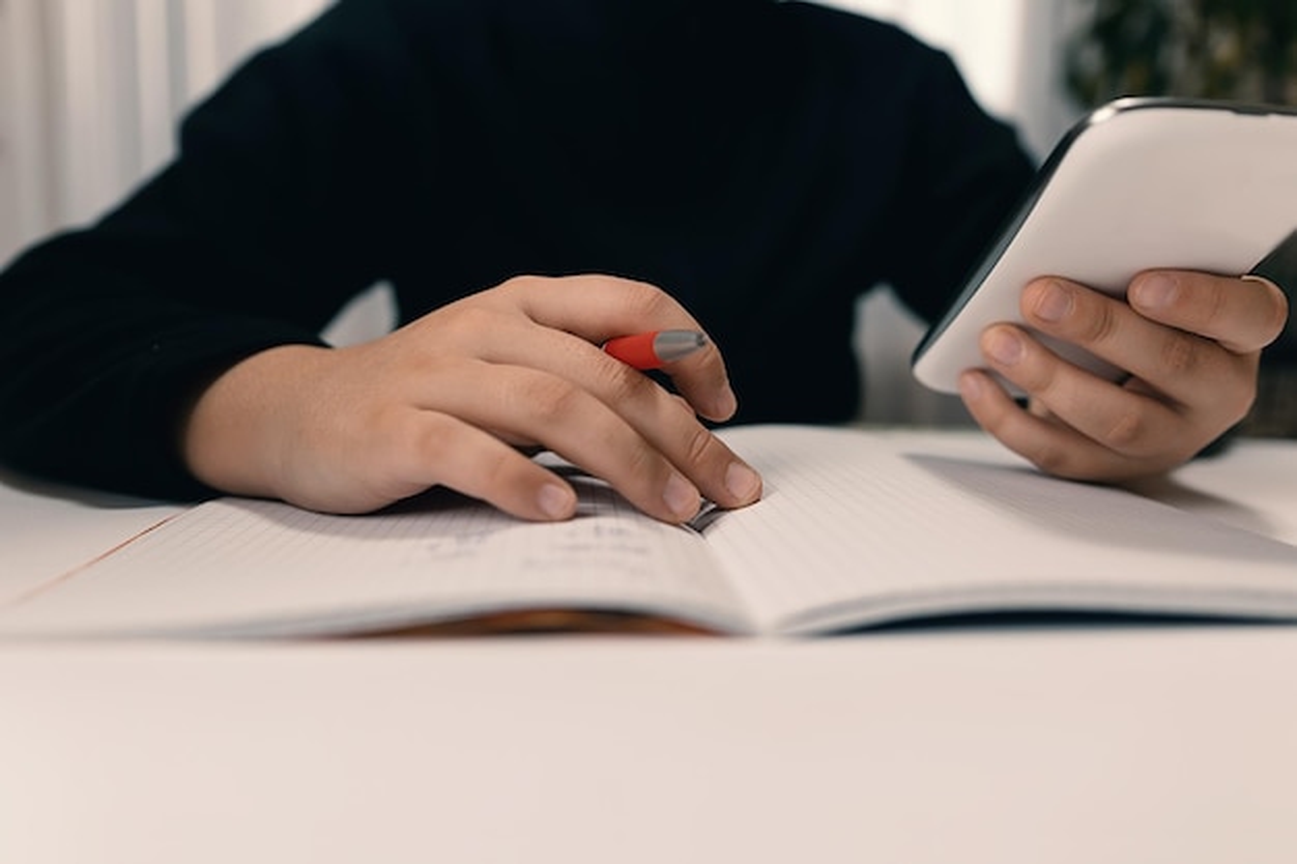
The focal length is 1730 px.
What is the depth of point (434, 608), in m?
0.410
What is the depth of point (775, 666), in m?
0.396
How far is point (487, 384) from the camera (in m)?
0.513
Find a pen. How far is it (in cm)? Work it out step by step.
Location: (653, 347)
Edge pixels: (606, 353), (705, 340)
Apparent span = sqrt((705 - 606)^2 + (353 - 340)^2) = 100 px
Real span ≈ 3.0 cm
Depth = focal length * real span / apparent span = 1730 * 3.0 / 100 = 51.9 cm
